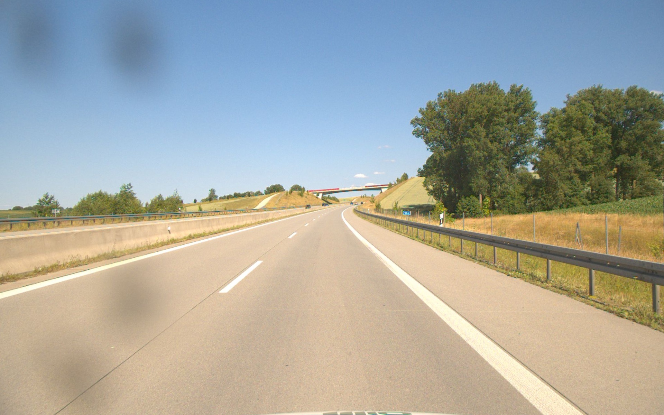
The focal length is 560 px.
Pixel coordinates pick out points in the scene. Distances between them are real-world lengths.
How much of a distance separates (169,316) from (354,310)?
2646mm

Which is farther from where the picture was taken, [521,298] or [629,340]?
[521,298]

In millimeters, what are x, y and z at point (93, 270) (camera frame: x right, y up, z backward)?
(-5788, -1503, -13269)

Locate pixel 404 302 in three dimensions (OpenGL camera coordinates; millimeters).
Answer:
(1081, -1523, -9039)

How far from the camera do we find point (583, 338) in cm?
670

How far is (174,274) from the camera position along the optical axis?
492 inches

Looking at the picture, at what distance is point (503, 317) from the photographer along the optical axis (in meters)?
7.96

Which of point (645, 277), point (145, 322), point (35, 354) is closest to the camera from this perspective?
point (35, 354)

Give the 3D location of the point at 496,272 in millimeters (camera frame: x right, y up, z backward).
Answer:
(3878, -1586, -13591)

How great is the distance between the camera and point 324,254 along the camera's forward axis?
60.7 ft

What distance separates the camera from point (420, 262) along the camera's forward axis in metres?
16.0

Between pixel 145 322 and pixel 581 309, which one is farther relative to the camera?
pixel 581 309

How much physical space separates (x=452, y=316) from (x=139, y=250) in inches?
536

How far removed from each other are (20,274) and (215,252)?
24.8ft

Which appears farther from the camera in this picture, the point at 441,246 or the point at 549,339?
the point at 441,246

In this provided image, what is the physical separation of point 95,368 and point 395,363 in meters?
2.87

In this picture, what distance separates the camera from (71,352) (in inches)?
229

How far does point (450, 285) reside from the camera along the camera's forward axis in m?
11.2

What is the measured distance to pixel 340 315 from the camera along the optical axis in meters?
7.90

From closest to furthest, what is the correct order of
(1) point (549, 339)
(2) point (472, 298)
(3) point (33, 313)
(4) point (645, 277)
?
(1) point (549, 339) → (3) point (33, 313) → (4) point (645, 277) → (2) point (472, 298)

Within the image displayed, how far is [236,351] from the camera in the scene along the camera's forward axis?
5.96 m

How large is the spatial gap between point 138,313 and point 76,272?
19.0 feet

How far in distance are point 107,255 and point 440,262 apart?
9553 mm
